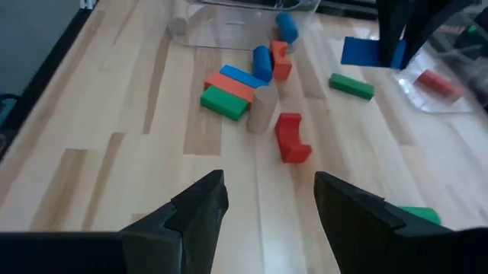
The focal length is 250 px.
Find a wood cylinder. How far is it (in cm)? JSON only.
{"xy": [264, 101], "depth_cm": 29.1}
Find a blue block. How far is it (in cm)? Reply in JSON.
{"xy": [261, 54], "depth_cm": 39.9}
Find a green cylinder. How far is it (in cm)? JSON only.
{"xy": [429, 213], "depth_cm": 27.6}
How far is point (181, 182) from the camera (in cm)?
27.9
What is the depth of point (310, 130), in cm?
35.9
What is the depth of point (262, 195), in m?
0.286
